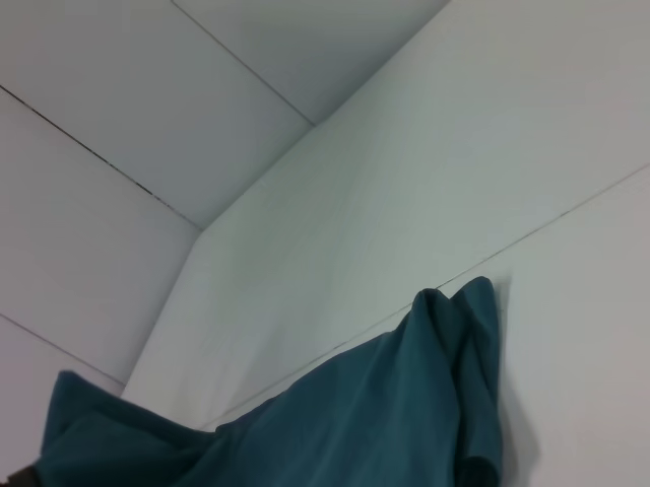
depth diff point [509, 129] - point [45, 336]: -49.5 centimeters
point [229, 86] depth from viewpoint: 104.7 centimeters
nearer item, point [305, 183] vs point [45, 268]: point [305, 183]
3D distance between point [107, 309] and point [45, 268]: 12.7 centimeters
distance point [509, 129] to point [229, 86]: 63.2 centimeters
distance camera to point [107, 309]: 112.0 centimeters
